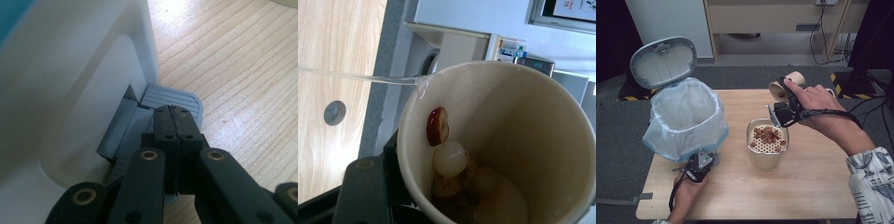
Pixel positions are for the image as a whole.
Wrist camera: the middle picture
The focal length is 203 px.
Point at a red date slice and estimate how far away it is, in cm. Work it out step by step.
Location: (438, 126)
Endpoints: (437, 107), (437, 144)
Apparent size = 144 - 107 = 37 px
Actual size ≈ 1.9 cm
Distance = focal length × actual size / apparent size = 203 × 1.9 / 37 = 10.4 cm
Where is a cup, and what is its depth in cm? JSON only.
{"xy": [533, 121], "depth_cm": 10.9}
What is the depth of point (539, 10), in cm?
130.9
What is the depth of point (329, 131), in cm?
38.1
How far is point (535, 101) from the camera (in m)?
0.103
